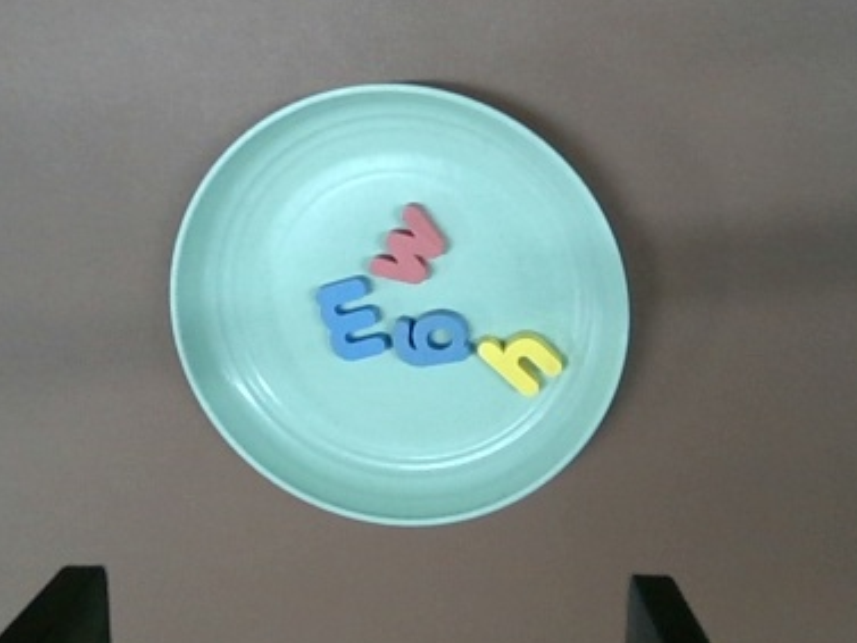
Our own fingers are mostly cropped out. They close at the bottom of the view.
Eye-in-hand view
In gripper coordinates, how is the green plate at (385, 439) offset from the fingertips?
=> Left by 0.4 in, down by 1.3 in, forward by 9.9 in.
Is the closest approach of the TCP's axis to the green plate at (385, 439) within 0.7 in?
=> Nope.
